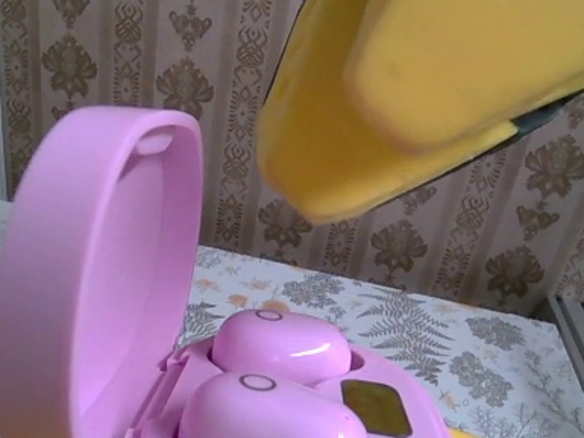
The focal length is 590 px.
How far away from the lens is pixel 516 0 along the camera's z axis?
0.070 m

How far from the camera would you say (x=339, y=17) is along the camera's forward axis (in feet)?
0.403

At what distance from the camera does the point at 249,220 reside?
737 mm

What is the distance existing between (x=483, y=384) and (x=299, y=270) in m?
0.232

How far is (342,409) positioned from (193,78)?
0.642 m

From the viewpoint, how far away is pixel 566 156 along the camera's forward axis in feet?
2.115

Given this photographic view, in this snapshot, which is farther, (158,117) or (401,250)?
(401,250)

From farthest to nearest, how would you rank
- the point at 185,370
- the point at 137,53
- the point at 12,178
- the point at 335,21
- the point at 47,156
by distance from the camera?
the point at 12,178 > the point at 137,53 > the point at 335,21 > the point at 185,370 > the point at 47,156

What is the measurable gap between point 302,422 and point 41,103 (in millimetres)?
740

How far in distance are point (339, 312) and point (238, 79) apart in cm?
28.1

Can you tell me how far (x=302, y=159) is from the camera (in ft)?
0.352

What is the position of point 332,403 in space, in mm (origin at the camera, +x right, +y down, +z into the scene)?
(5, 22, 70)

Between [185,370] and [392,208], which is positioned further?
[392,208]

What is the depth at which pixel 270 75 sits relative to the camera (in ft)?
2.162

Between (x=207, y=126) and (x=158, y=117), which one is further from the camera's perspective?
(x=207, y=126)

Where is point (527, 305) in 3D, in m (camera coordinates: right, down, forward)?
(0.288, 0.106, 0.723)

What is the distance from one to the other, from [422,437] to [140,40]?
0.661m

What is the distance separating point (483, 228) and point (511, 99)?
25.54 inches

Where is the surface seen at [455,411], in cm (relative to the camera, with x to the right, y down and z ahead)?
(14.1, 16.6, 50.3)

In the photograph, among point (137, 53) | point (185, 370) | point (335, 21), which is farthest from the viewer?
point (137, 53)

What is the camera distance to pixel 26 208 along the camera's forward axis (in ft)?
0.191

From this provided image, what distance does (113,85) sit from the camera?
69.3 centimetres

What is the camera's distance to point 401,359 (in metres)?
0.554
